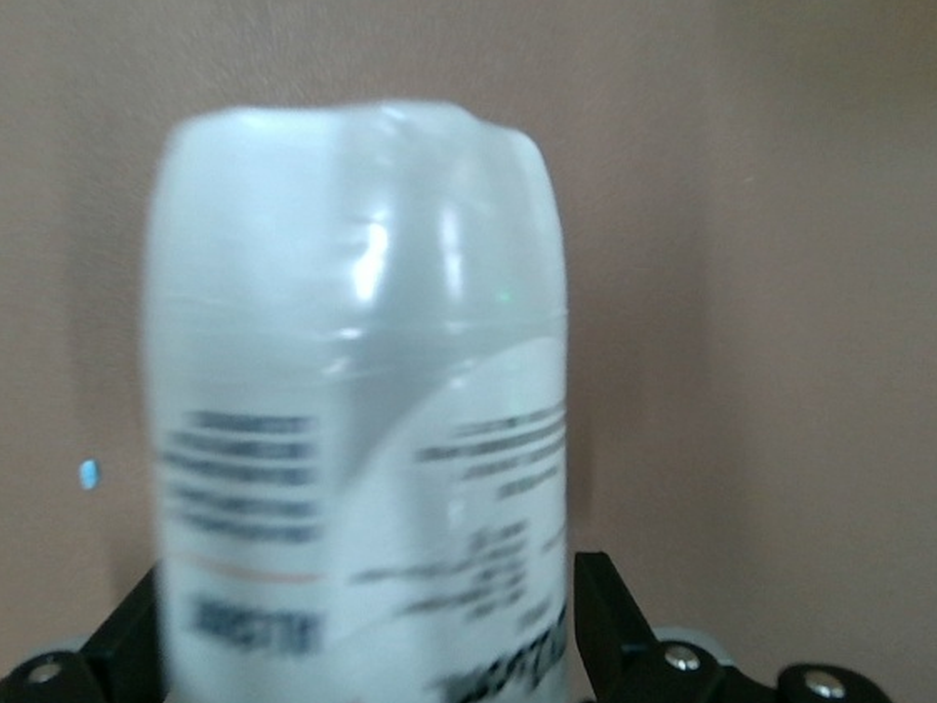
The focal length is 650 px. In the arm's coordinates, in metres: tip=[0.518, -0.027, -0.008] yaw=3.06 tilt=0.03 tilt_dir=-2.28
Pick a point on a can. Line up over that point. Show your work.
Can: pixel (365, 377)
Spot straight below the gripper: (384, 565)
Gap right in the image ≈ 0.000 m
Gap up in the image ≈ 0.055 m
Image right, in the arm's axes = (cos(yaw), sin(yaw)) = (cos(3.06), sin(3.06)) = (-0.997, 0.082)
Image up, in the arm's axes = (-sin(yaw), cos(yaw)) = (-0.082, -0.997)
Move = gap right * image right + gap up * image up = 0.000 * (-0.997, 0.082) + 0.055 * (-0.082, -0.997) = (-0.005, -0.055) m
New position = tip + move = (0.518, -0.027) + (-0.005, -0.055) = (0.513, -0.082) m
Distance to move = sqrt((-0.005)^2 + (-0.055)^2) = 0.055 m
Already lined up (within 0.02 m)? 0.055 >= 0.02, so no
